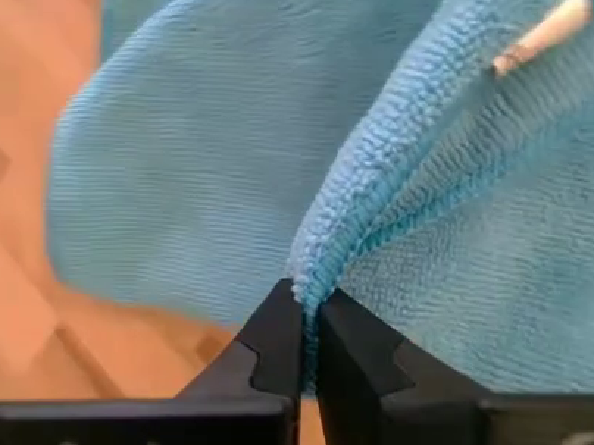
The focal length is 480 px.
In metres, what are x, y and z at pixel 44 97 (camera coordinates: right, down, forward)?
(-0.118, -0.058, 0.211)

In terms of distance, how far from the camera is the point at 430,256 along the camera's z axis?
14.4 centimetres

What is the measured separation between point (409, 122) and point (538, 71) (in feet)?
0.14

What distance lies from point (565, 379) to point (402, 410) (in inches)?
4.62

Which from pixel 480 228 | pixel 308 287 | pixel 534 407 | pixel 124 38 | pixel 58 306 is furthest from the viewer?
pixel 58 306

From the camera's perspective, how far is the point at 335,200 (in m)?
0.10

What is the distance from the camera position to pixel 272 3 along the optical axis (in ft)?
0.52

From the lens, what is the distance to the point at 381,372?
0.07 m

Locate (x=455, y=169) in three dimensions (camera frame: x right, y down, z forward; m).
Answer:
(0.041, -0.014, 0.128)

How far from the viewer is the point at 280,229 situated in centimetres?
17.4

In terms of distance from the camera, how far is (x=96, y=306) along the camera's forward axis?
0.21 metres

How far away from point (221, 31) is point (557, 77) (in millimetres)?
105

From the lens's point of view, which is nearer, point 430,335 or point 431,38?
point 431,38

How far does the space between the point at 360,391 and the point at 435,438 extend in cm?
2.2

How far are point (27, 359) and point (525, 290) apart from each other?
8.96 inches

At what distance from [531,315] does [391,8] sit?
10.4cm

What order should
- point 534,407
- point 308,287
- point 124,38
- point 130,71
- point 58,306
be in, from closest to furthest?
1. point 534,407
2. point 308,287
3. point 130,71
4. point 124,38
5. point 58,306

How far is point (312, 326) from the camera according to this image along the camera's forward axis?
0.293 feet

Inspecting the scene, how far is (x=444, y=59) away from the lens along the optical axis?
0.334 ft

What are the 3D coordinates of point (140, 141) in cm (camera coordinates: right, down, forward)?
(-6.1, -3.1, 17.9)

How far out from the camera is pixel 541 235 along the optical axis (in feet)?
0.47

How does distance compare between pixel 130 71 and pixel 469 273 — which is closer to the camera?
pixel 469 273

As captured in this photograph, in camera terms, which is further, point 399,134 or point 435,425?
point 399,134
